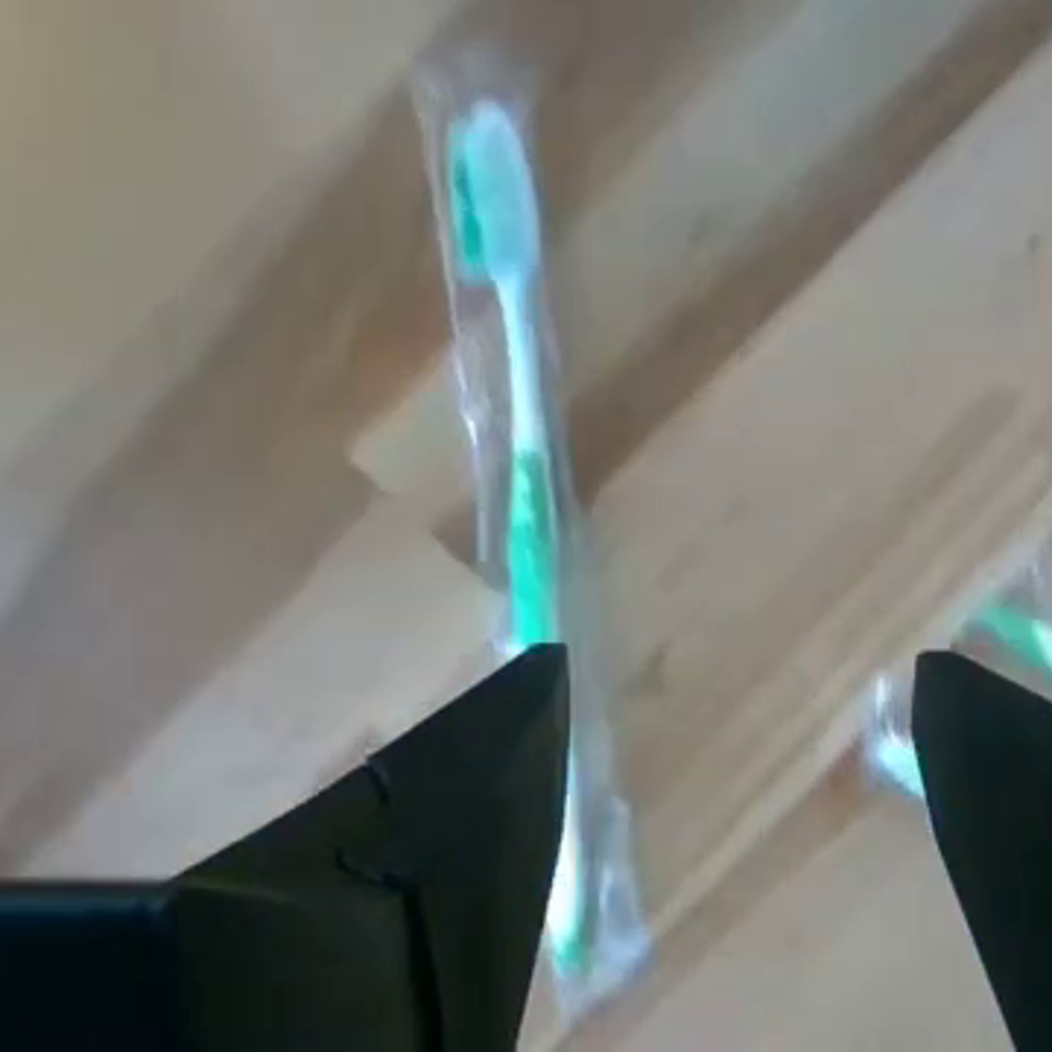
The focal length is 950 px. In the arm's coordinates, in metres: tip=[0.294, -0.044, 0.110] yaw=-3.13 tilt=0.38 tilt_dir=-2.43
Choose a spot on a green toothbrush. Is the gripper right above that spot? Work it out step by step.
Green toothbrush: pixel (530, 547)
Going straight down, the gripper lands at: (563, 573)
Offset right in the picture ≈ -0.008 m
Offset up in the picture ≈ 0.006 m
Picture right, in the arm's axes = (cos(yaw), sin(yaw)) = (cos(-3.13), sin(-3.13)) = (-1.000, -0.012)
Picture up, in the arm's axes = (-sin(yaw), cos(yaw)) = (0.012, -1.000)
Move = offset right × picture right + offset up × picture up = -0.008 × (-1.000, -0.012) + 0.006 × (0.012, -1.000) = (0.008, -0.006) m
New position = tip + move = (0.294, -0.044) + (0.008, -0.006) = (0.302, -0.050) m
Distance to move = √(0.008² + (-0.006)²) = 0.010 m
Lined up (within 0.02 m)? 0.010 < 0.02, so yes
